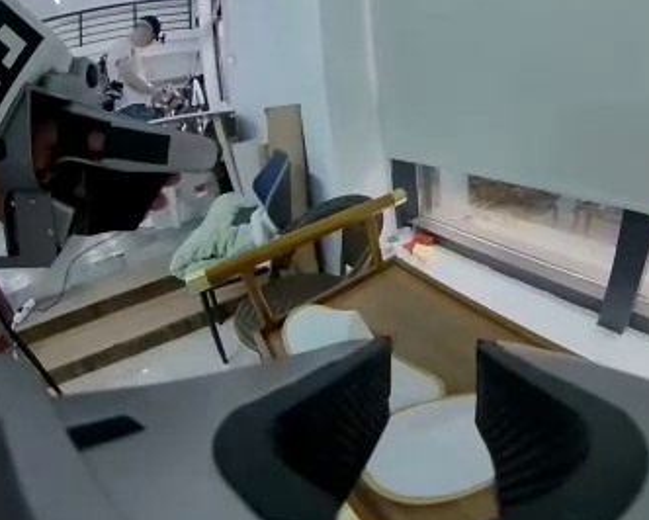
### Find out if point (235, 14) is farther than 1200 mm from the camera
Yes.

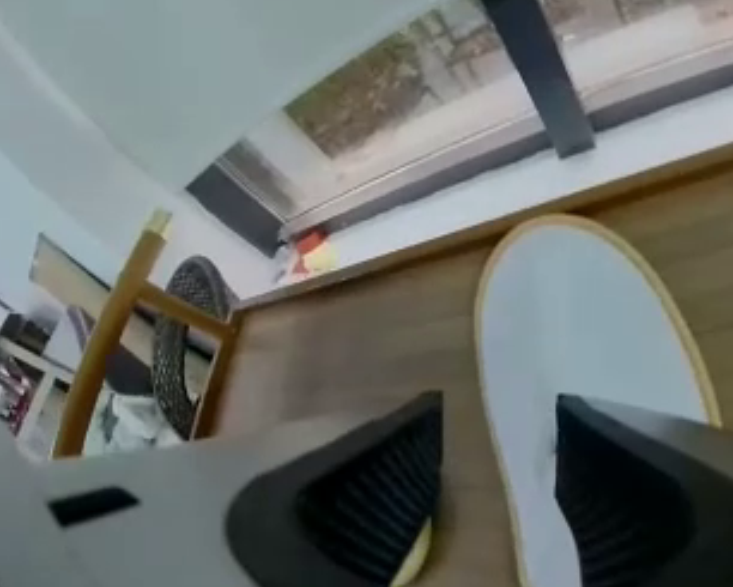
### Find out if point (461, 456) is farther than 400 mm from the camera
No.

